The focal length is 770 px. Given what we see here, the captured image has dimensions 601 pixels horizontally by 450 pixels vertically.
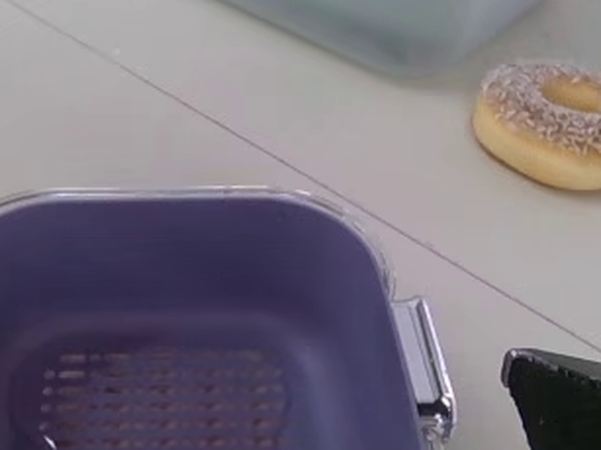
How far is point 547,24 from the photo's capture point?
0.543 m

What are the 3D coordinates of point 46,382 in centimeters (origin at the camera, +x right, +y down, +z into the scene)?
(-9.5, 5.9, 27.4)

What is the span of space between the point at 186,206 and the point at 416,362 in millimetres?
97

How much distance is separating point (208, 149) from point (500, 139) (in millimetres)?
151

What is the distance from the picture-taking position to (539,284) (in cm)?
36.1

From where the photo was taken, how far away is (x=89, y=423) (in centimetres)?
26.7

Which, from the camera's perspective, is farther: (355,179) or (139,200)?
(355,179)

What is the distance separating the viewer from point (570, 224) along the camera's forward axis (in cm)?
39.5

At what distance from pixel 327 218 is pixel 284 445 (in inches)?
3.25

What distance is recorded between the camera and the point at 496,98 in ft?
1.408

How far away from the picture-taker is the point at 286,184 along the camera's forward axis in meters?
0.402

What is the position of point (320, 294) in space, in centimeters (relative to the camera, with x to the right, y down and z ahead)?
(0.6, 2.5, 27.8)

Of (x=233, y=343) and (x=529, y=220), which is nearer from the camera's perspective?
(x=233, y=343)

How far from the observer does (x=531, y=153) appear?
41.3 cm

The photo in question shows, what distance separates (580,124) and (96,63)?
27.1 centimetres

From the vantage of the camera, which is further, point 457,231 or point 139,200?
point 457,231

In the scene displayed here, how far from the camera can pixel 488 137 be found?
0.425 metres

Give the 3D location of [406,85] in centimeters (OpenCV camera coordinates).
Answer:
(6.1, -8.2, 48.2)

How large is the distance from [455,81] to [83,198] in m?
0.292

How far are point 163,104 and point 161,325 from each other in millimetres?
186

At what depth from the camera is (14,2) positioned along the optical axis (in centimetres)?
51.0
